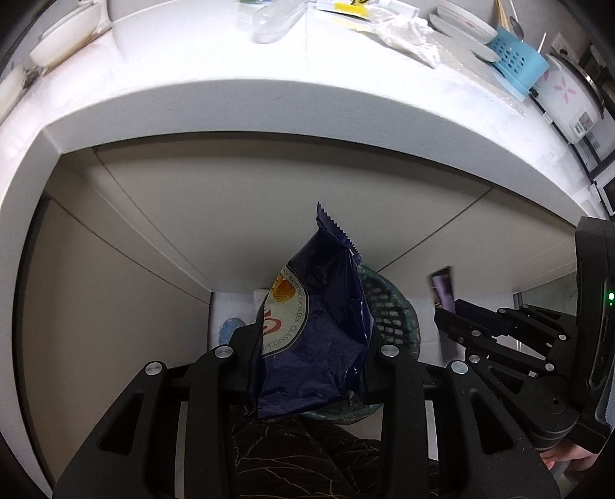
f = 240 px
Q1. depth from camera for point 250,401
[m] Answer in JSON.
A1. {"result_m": 0.064}

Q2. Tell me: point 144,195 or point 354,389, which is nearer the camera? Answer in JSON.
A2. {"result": "point 354,389"}

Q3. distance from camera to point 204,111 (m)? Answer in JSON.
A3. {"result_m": 0.105}

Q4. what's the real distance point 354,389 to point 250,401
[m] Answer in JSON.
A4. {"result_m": 0.036}

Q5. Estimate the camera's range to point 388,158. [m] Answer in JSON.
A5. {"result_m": 0.166}

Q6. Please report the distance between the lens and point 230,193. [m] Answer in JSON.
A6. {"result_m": 0.219}

